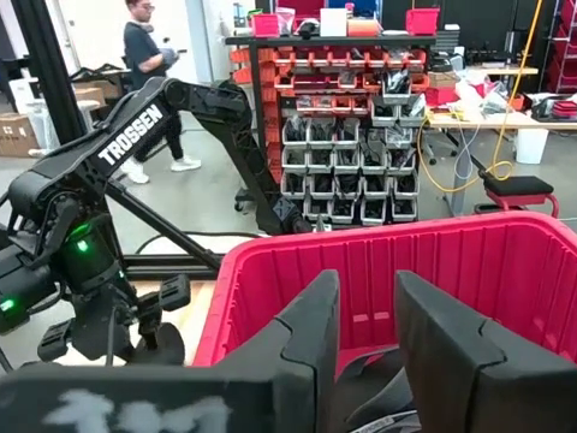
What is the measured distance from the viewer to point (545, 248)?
0.478m

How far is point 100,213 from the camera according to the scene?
47.7cm

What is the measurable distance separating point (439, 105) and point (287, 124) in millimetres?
973

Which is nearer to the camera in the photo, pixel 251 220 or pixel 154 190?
pixel 251 220

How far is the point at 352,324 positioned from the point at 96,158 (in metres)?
0.404

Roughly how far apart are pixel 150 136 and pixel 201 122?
0.098 m

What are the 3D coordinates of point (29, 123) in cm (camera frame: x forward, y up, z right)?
(433.8, 98.0, -270.6)

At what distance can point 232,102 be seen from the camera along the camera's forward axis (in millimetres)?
557

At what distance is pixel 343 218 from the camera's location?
2.511m

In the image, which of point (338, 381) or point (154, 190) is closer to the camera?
point (338, 381)

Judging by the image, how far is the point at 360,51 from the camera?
213.5 cm

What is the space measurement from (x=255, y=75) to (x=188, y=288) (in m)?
2.222

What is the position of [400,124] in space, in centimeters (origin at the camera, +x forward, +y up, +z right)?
(217.9, 53.0, 65.0)

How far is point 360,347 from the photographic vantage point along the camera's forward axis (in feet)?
1.958

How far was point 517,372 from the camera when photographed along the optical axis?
0.168 feet

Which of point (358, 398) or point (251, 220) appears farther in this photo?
point (251, 220)

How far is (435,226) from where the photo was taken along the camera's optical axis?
20.01 inches
